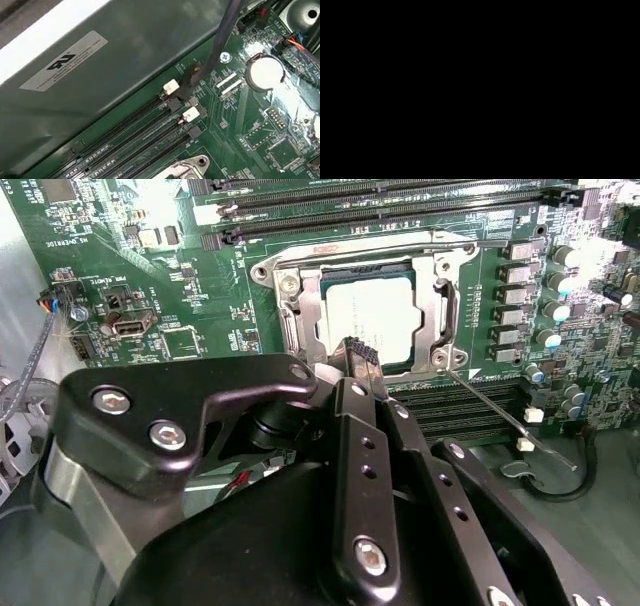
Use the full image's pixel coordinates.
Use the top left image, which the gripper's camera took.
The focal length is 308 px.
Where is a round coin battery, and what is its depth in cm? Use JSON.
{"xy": [262, 71], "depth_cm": 19.4}
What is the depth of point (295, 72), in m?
0.20
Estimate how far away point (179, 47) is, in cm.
18.8
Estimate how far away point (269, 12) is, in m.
0.18
